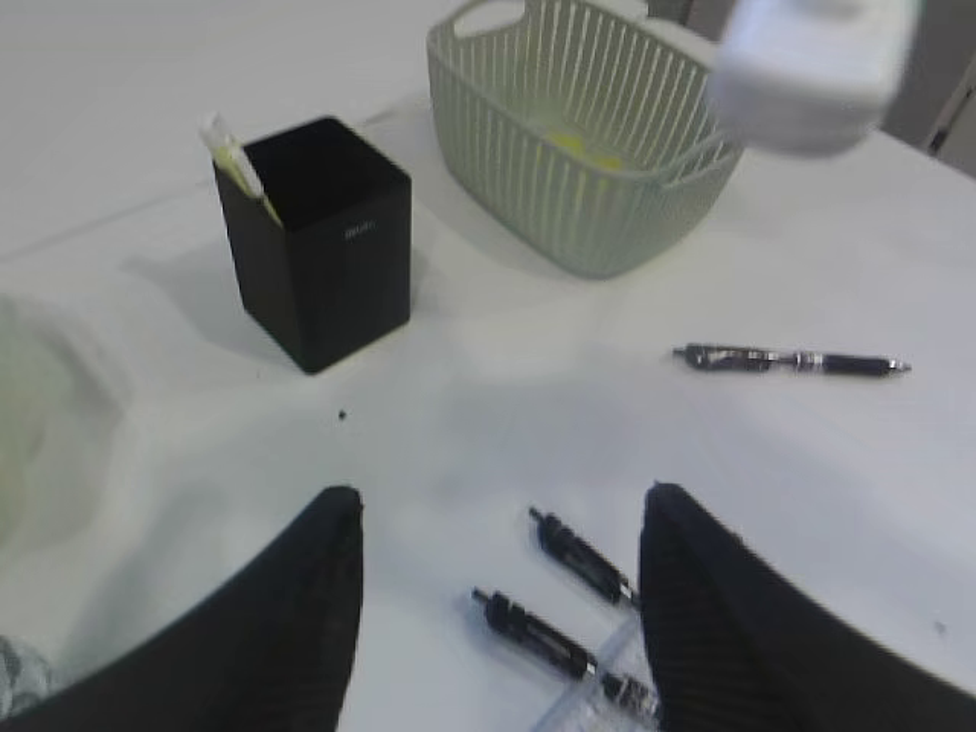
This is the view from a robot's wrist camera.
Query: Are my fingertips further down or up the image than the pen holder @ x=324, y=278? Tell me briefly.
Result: The fingertips are further down in the image.
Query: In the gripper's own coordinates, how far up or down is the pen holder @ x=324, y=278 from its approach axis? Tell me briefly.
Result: Move 1.4 inches down.
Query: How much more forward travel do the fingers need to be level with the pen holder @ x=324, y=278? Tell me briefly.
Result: That'd be 10.6 inches.
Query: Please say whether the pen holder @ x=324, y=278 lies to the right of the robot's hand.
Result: no
